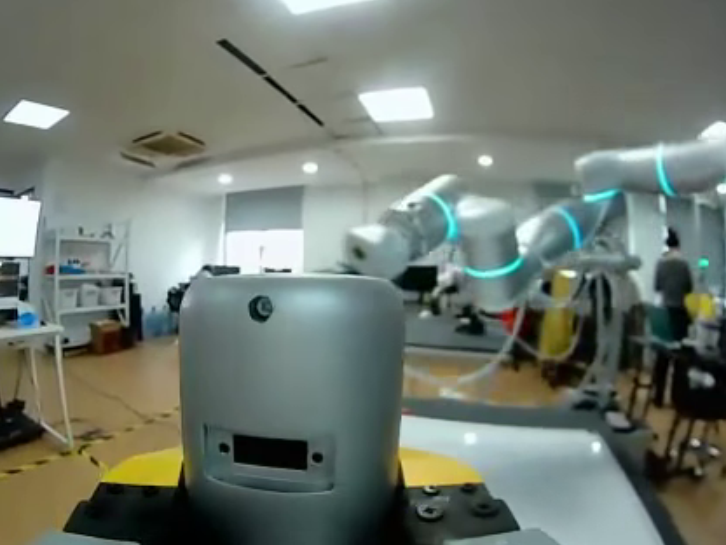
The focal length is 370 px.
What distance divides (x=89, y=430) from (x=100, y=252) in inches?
128.28

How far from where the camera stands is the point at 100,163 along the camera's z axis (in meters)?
3.937

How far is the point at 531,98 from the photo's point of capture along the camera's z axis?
2.874 meters

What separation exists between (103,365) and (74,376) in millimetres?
484

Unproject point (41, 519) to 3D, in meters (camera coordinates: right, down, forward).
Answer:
(-1.277, 1.032, 0.815)

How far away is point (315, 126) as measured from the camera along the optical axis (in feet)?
12.349

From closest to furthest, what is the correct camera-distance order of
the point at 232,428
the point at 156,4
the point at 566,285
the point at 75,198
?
the point at 232,428
the point at 156,4
the point at 566,285
the point at 75,198

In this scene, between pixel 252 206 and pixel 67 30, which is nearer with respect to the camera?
pixel 67 30

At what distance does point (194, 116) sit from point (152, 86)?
2.389ft

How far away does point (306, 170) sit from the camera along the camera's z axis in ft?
16.312

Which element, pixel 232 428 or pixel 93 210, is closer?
pixel 232 428

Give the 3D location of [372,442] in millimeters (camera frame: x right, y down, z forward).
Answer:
(3, 35, 72)

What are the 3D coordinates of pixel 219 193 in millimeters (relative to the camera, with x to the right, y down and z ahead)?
(-2364, -1361, 5752)

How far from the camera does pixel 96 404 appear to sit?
214.2cm

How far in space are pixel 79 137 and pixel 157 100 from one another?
1.318 meters

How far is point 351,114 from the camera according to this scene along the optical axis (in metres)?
3.476

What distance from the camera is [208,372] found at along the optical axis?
69mm

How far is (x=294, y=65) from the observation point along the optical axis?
8.255 feet

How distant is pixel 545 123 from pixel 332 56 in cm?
231.2

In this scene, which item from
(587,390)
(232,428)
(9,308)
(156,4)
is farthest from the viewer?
(587,390)

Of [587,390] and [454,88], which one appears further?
[454,88]

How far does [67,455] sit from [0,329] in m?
0.808

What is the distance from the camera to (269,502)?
0.064 m
